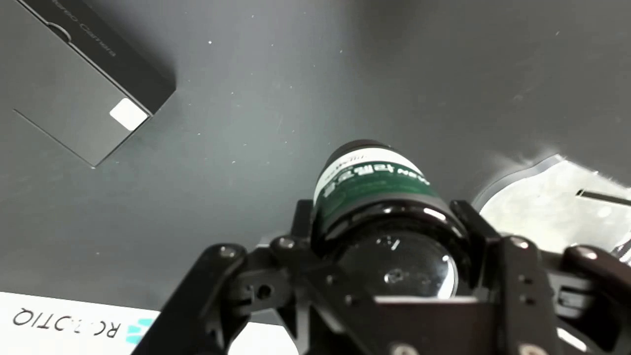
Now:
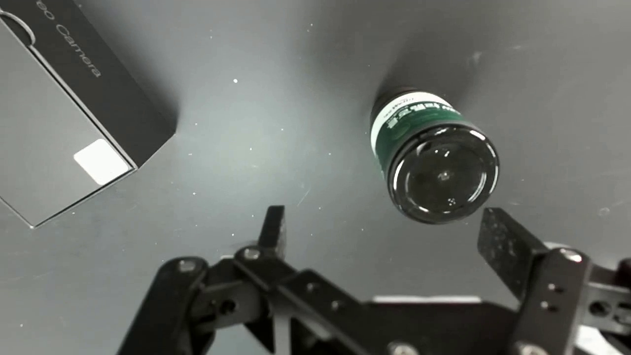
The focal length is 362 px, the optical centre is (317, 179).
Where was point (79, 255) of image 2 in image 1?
[128, 193]
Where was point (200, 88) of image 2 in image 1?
[186, 53]
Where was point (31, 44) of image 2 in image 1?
[69, 41]
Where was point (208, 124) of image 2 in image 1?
[198, 80]
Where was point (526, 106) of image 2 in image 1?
[435, 27]
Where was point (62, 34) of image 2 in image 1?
[85, 30]
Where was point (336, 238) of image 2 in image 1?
[311, 154]
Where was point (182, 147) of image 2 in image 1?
[183, 100]
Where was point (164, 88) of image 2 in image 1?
[161, 57]
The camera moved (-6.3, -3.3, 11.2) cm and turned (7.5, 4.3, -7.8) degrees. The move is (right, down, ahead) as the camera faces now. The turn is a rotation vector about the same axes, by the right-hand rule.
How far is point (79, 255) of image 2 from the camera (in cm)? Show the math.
In image 1: (128, 193)
Lens distortion: small
Without the rotation = (128, 193) rotated by (-7.5, -4.3, 7.8) degrees = (87, 213)
Shift in y = 213 - 255 = -42 px
Pixels from centre = 213 - 179 = 34 px
Depth = (focal length · move down - pixels from centre · move ahead) / shift = (362 · (-3.3) - 34 · 11.2) / (-42) = (-1194.6 - 380.8) / (-42) = -1575.4 / (-42) = 37.5 cm
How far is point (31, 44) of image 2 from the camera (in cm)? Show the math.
In image 1: (69, 41)
Lens distortion: small
Without the rotation = (69, 41) rotated by (-7.5, -4.3, 7.8) degrees = (59, 53)
Shift in x = 59 - 31 = 28 px
Pixels from centre = 59 - 317 = -258 px
Depth = (focal length · move right - pixels from centre · move ahead) / shift = (362 · (-6.3) - (-258) · 11.2) / 28 = (-2280.6 - (-2889.6)) / 28 = 609 / 28 = 21.8 cm
